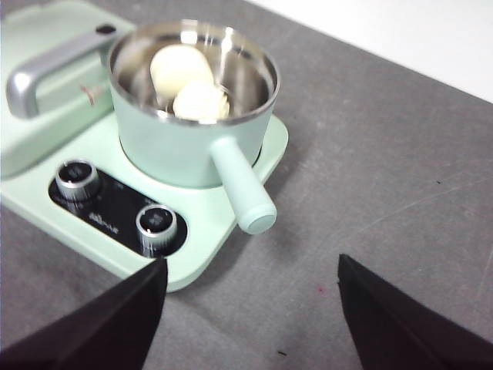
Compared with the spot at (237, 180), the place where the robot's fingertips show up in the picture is lower.
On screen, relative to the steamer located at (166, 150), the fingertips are lower.
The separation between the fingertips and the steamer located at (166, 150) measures 0.205 m.
